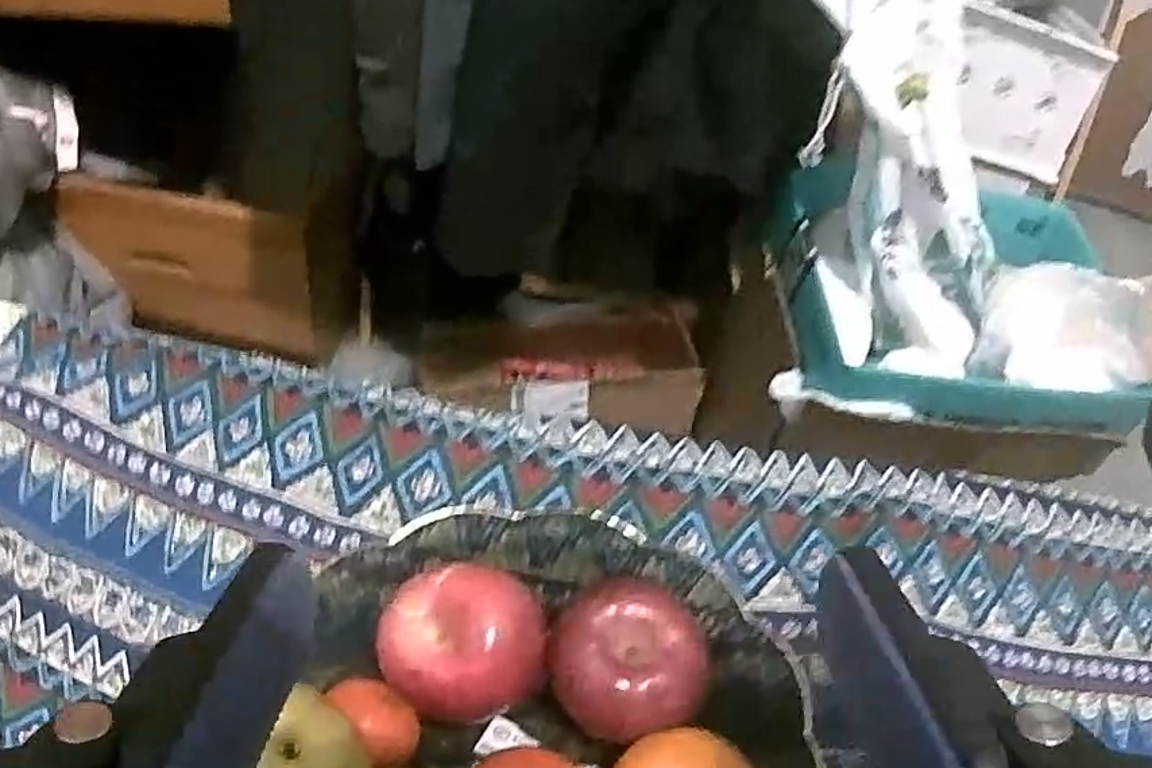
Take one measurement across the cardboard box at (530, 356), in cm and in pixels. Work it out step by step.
Actual span ≈ 29.4 cm
Endpoints: (424, 344), (703, 376)
Span in pixels = √((703 − 424)² + (376 − 344)²) = 281 px
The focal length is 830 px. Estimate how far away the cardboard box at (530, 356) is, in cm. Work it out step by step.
Depth = focal length × actual span / span in pixels = 830 × 29.4 / 281 = 86.8 cm
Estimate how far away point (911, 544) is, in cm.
41.3
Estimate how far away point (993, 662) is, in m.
0.38
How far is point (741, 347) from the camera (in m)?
0.75
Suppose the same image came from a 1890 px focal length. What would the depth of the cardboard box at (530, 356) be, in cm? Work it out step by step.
Depth = focal length × actual span / span in pixels = 1890 × 29.4 / 281 = 197.7 cm
